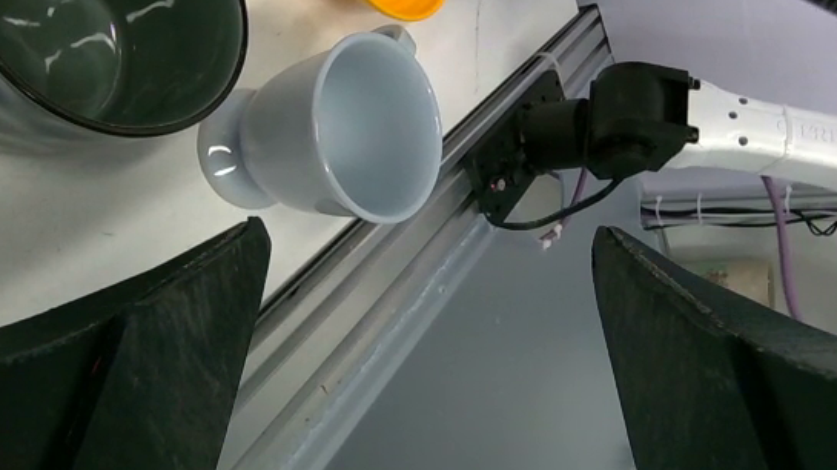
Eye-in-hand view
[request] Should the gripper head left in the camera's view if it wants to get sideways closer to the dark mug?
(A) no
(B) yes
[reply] B
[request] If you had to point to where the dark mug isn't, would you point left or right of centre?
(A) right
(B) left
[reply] A
